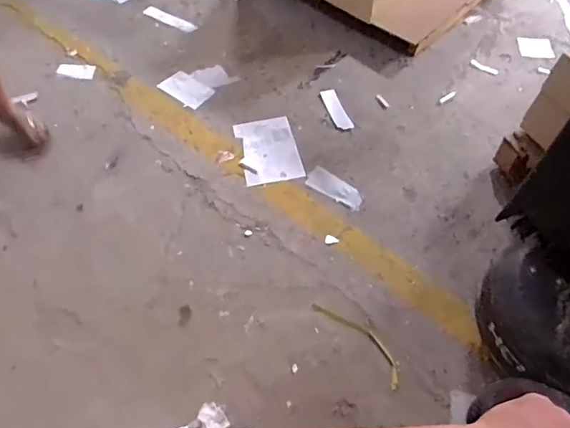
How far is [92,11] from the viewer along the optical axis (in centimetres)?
204.5

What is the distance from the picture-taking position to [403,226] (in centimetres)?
160.7

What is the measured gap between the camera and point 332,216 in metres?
1.614

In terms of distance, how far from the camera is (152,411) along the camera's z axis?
1285 millimetres

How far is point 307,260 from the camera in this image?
5.064ft

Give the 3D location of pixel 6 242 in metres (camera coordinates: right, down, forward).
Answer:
(-0.892, 0.092, 1.542)

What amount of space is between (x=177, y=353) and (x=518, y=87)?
164.8 centimetres

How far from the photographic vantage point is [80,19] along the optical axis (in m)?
2.036

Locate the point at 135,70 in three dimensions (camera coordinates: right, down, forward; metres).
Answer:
(-0.607, -0.582, 1.953)

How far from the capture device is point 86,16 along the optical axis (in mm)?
2036

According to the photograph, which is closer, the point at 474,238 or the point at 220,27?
the point at 474,238

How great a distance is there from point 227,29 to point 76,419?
1.604 meters

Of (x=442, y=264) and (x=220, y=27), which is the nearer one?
(x=442, y=264)

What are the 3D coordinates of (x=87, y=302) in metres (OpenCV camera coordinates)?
(-0.584, 0.262, 1.426)

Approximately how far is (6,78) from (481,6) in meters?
2.199

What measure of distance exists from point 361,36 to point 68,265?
56.28 inches

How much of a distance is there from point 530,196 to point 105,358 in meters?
1.296

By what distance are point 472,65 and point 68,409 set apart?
1931 millimetres

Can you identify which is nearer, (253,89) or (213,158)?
(213,158)

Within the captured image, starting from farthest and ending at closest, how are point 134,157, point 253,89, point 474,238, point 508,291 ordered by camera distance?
point 253,89 > point 134,157 > point 474,238 > point 508,291

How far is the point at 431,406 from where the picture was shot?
1.296 meters

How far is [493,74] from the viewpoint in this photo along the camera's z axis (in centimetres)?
198.4

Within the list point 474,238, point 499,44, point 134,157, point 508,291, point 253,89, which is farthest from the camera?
point 499,44
